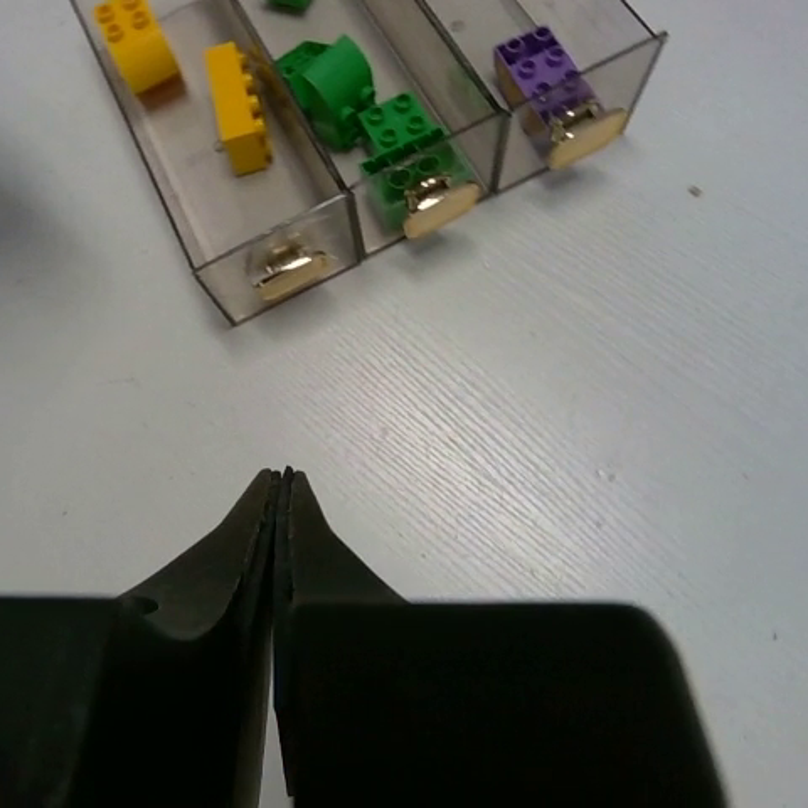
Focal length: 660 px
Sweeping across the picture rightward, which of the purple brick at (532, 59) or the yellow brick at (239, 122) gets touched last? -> the purple brick
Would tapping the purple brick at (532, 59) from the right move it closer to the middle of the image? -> yes
